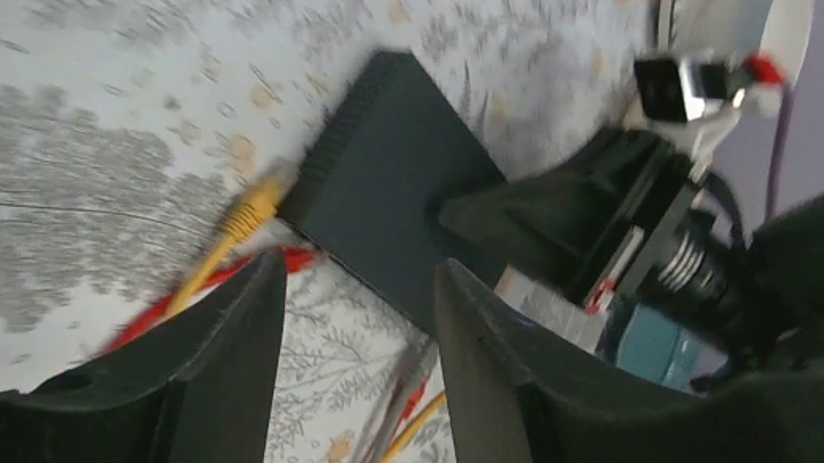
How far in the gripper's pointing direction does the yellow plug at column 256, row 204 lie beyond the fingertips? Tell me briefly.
Estimated 0.093 m.

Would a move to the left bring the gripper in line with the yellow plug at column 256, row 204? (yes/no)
Yes.

